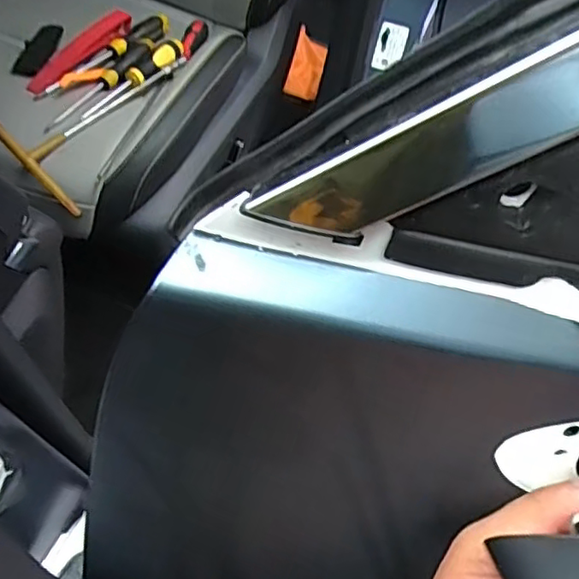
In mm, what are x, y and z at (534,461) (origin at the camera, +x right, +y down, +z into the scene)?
(104, 73, 261)

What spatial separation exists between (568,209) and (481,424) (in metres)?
0.107

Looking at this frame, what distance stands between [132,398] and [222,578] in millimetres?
121

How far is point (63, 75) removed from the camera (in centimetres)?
90.3

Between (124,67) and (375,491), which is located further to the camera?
(124,67)

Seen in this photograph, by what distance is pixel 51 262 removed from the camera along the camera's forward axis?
47.8 cm

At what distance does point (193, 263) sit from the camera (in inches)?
8.09

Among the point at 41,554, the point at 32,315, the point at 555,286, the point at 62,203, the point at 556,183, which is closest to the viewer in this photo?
the point at 556,183

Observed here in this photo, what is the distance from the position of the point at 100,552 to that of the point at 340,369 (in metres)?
0.150

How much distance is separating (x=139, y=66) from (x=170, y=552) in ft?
2.597

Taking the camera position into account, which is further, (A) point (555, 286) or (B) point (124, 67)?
(B) point (124, 67)

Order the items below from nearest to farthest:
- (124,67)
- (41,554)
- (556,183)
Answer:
(556,183) < (41,554) < (124,67)

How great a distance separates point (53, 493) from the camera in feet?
1.007

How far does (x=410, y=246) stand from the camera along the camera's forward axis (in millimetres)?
208

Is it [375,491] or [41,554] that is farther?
[41,554]

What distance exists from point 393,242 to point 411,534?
0.485 ft

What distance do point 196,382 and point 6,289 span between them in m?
0.254

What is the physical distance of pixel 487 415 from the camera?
0.857 ft

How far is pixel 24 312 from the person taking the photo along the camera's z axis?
17.65 inches

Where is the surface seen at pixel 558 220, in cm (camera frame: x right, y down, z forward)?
(8.5, -2.2, 19.7)

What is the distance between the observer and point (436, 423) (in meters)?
0.260

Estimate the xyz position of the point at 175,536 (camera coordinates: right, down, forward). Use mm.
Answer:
(-52, 114, 285)

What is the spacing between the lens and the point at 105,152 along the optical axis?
818 mm
